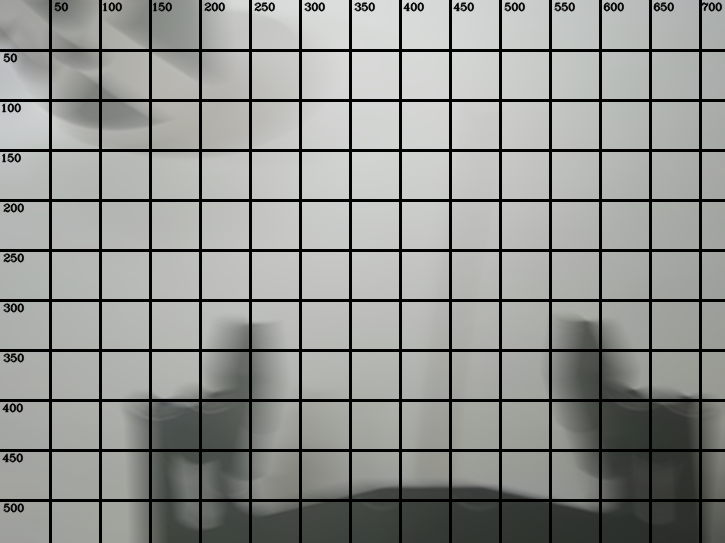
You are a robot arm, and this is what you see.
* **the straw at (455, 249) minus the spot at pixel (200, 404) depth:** 3in.
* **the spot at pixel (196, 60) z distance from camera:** 10in.
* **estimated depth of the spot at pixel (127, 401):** 8in.
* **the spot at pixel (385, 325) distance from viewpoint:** 8in.
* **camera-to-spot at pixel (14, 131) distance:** 11in.
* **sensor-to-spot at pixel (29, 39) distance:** 9in.
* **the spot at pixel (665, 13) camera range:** 12in.
